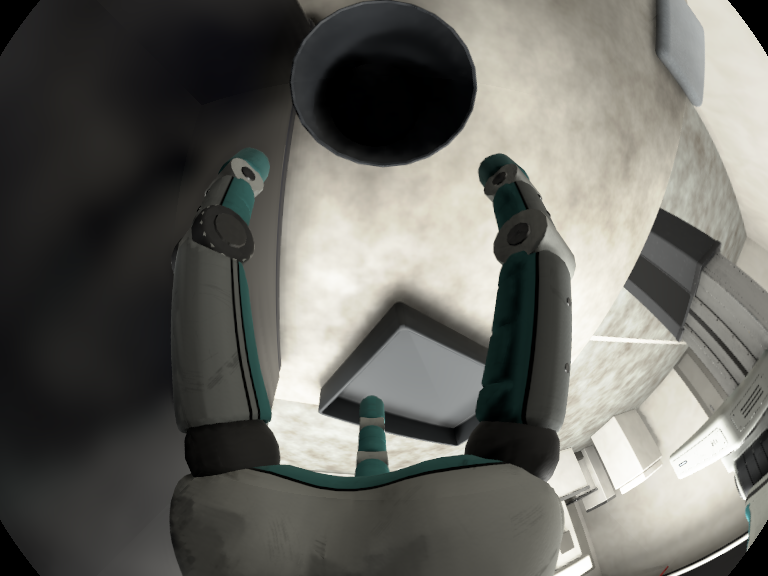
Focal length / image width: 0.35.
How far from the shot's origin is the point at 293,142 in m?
0.228

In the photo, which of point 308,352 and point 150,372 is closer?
point 150,372

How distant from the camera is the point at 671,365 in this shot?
2.595m

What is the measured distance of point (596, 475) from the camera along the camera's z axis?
124.46 inches

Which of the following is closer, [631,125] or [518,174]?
[518,174]

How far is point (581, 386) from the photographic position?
7.127 feet

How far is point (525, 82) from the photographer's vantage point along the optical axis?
199mm

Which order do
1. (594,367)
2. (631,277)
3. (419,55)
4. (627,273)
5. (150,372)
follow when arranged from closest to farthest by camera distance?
(150,372)
(419,55)
(627,273)
(631,277)
(594,367)

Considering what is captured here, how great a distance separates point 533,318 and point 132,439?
120 millimetres

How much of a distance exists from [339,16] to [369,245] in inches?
8.94

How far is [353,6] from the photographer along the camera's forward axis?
8.1 centimetres

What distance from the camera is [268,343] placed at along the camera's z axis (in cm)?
26.3

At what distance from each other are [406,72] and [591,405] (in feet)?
12.873

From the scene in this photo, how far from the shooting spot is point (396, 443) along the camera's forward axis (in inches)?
91.14

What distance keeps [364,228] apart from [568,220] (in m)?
0.263

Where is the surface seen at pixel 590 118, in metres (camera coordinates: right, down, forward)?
(0.251, -0.206, 0.214)

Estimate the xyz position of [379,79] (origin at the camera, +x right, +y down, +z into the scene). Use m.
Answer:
(-0.004, -0.193, 0.199)

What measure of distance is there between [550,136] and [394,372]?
386 mm

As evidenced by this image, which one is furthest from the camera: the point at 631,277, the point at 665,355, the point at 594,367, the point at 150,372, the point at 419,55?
the point at 665,355

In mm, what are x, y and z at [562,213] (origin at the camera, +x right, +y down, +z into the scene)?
(227, -95, 283)

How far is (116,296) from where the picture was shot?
49 mm

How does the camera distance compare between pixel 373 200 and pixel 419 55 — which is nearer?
pixel 419 55

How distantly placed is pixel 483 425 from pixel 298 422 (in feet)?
7.809
